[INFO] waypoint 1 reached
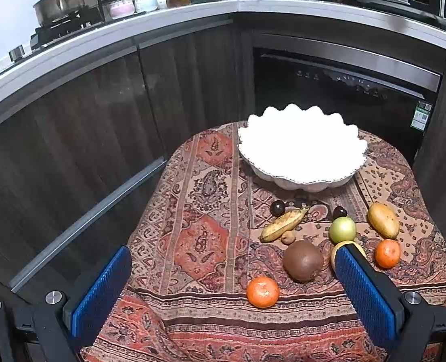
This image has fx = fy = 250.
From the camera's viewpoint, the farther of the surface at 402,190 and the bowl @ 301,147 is the bowl @ 301,147.
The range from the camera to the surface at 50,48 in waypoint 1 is 332 mm.
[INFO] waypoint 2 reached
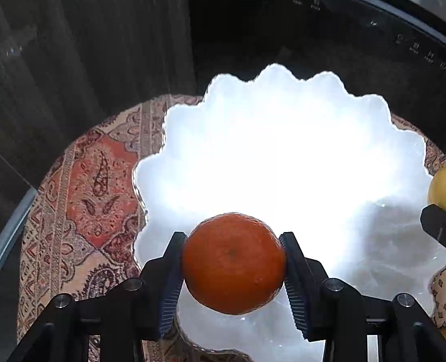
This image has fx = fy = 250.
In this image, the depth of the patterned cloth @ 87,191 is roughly 248 mm.
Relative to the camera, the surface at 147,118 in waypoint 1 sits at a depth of 607 mm.
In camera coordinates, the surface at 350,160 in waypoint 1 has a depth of 489 mm.
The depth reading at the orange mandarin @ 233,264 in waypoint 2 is 89 mm.
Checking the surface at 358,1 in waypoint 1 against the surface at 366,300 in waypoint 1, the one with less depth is the surface at 366,300 in waypoint 1.
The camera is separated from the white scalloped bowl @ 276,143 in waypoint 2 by 257 mm.
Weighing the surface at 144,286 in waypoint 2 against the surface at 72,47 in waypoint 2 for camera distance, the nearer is the surface at 144,286 in waypoint 2.
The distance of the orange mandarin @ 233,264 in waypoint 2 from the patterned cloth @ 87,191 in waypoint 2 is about 223 mm.
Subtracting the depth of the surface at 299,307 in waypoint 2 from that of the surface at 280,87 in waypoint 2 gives 173 mm.
